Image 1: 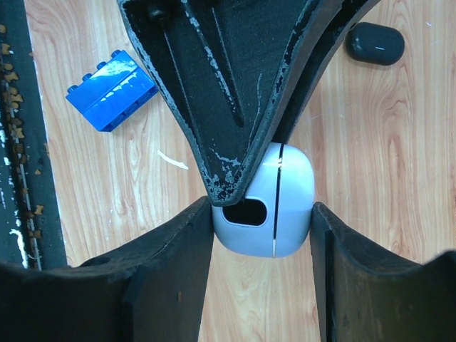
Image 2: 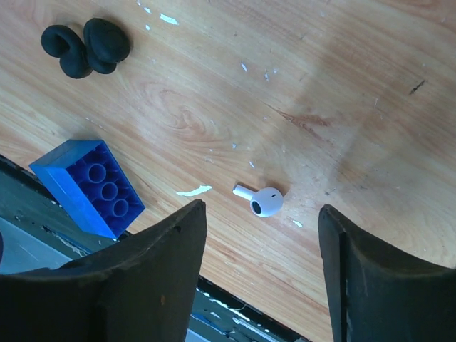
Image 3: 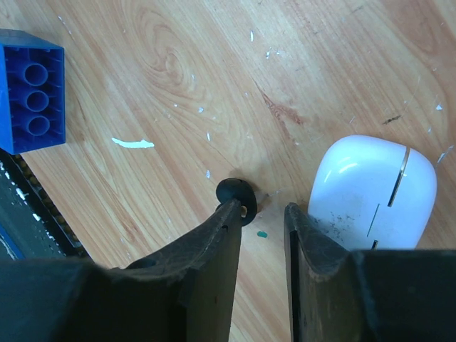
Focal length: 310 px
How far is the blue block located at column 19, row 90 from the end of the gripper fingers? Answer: 15.7 centimeters away.
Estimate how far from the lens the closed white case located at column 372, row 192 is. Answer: About 11.1 centimeters.
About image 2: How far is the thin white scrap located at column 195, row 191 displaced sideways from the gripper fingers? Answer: Close to 4.6 centimeters left.
